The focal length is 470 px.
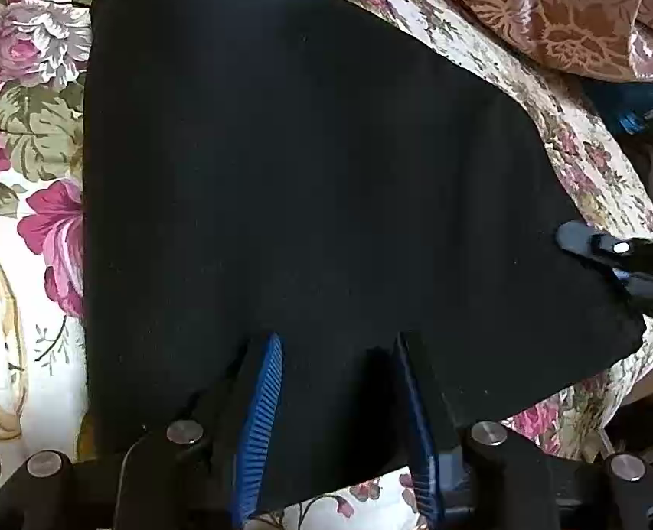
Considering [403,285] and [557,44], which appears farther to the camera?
[557,44]

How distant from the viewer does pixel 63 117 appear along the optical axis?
0.613 ft

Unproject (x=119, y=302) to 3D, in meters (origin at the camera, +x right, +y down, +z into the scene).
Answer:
(-0.067, 0.013, 0.142)

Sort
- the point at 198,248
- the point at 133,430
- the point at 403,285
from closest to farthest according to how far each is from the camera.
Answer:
the point at 133,430
the point at 198,248
the point at 403,285

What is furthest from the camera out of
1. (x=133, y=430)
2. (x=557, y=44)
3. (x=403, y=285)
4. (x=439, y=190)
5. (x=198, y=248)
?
(x=557, y=44)

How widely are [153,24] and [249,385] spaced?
0.16 m

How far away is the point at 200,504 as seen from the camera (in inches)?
2.65

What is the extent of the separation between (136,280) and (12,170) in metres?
0.08

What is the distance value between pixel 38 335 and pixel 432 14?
24.04 inches

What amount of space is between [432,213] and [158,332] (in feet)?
0.43

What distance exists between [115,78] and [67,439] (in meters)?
0.14

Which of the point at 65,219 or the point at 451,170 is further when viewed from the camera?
the point at 451,170

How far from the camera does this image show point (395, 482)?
0.623 ft

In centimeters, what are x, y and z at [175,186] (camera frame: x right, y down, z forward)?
(-5.2, -2.6, 15.5)

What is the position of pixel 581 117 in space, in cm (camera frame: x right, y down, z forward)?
(44.9, -25.0, 70.9)

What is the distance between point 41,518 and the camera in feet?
0.18

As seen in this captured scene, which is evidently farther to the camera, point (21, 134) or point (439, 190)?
point (439, 190)

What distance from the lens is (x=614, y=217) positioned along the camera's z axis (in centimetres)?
59.5

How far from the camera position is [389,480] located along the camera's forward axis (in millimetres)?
189

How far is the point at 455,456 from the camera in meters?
0.08

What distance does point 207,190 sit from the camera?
16.0 centimetres

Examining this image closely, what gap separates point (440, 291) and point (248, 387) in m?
0.12

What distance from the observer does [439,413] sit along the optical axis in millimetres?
89
